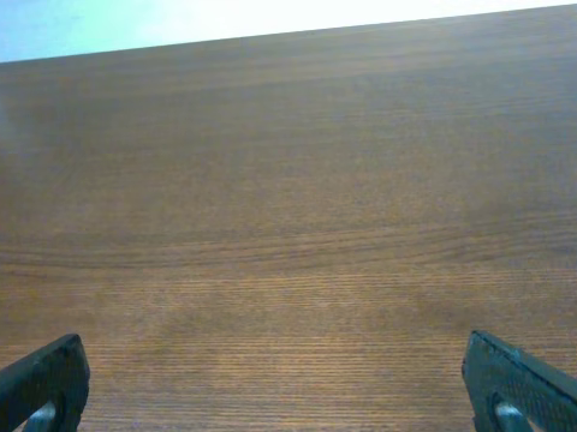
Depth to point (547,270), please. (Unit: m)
0.255 m.

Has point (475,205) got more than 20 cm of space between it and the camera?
Yep.

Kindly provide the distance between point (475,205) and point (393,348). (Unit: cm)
13.7 cm.

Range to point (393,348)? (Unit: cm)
22.8 cm.

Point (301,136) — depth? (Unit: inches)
15.1 in.

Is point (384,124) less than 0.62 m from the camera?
Yep.

